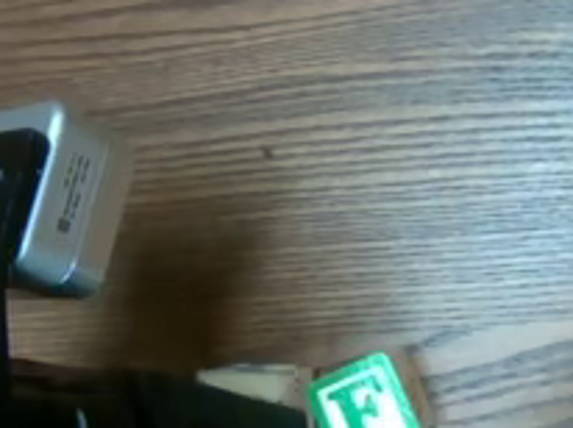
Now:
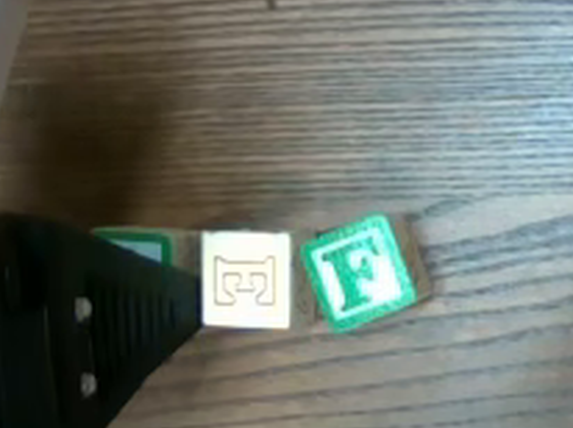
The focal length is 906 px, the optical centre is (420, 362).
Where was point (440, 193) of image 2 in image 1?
[439, 324]
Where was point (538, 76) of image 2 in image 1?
[526, 210]
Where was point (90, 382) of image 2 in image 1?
moved
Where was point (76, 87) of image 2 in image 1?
hidden
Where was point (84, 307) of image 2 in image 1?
moved
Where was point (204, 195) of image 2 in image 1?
[209, 336]
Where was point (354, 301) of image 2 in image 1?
out of view
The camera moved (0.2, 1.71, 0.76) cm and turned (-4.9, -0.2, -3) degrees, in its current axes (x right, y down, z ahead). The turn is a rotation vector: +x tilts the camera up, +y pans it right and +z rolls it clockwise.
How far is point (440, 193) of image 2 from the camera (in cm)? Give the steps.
In image 1: (439, 324)
Lens distortion: small
Without the rotation = (439, 324) rotated by (4.9, 0.2, 3) degrees = (446, 247)
Parallax in y = 247 - 193 = 54 px
Pixels from centre = 247 - 362 = -115 px
Depth = (focal length · move down - pixels from centre · move ahead) / parallax = (906 · 1.71 - (-115) · 0.76) / 54 = (1549.26 - (-87.4)) / 54 = 1636.66 / 54 = 30.3 cm
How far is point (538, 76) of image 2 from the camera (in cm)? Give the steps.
In image 1: (526, 210)
Lens distortion: small
Without the rotation = (526, 210) rotated by (4.9, 0.2, 3) degrees = (541, 135)
Parallax in y = 135 - 76 = 59 px
Pixels from centre = 135 - 362 = -227 px
Depth = (focal length · move down - pixels from centre · move ahead) / parallax = (906 · 1.71 - (-227) · 0.76) / 59 = (1549.26 - (-172.52)) / 59 = 1721.78 / 59 = 29.2 cm
